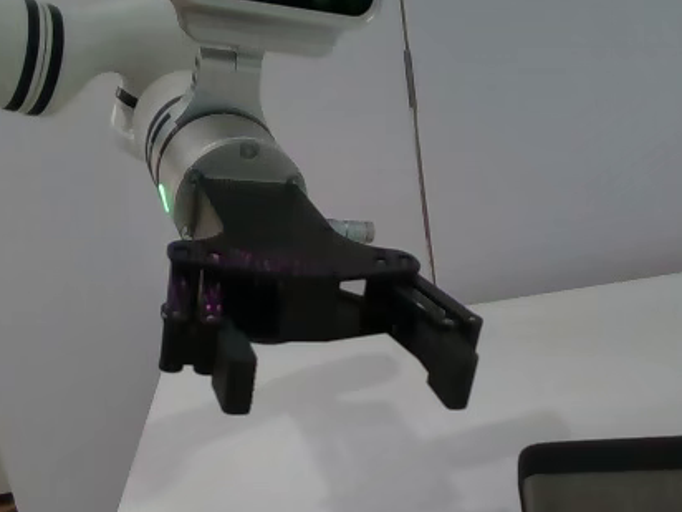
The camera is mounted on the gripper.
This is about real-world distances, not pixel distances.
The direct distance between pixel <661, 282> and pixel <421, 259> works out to 20cm.
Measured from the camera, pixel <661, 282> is 82cm away.
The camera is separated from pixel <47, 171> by 80cm.
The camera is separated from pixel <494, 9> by 78cm.
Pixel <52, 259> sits 82cm from the camera.
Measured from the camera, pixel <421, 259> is 84cm away.
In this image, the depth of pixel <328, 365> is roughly 72cm.
